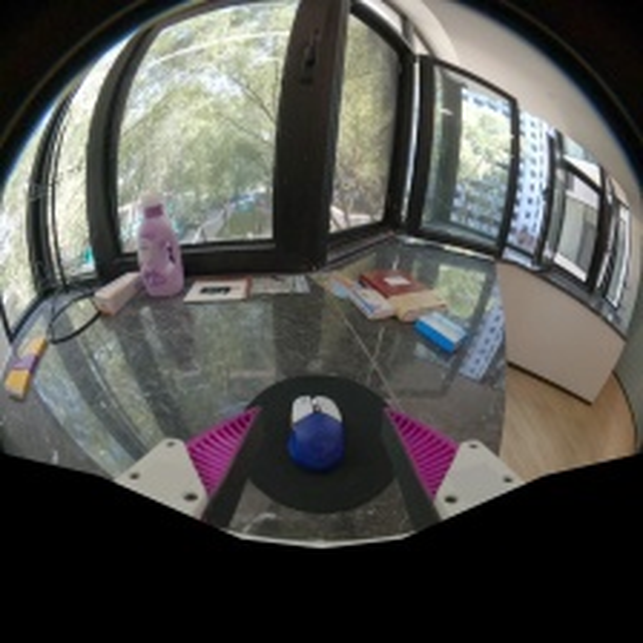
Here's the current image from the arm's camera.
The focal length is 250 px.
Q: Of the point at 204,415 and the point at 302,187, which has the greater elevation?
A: the point at 302,187
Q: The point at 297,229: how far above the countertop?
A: roughly 0.132 metres
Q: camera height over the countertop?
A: roughly 0.290 metres
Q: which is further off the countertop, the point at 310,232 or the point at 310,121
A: the point at 310,121
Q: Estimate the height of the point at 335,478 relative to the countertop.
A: roughly 0.000 metres
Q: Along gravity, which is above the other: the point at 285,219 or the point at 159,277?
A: the point at 285,219
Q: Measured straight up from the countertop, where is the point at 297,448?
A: roughly 0.026 metres
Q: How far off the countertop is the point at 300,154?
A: roughly 0.338 metres
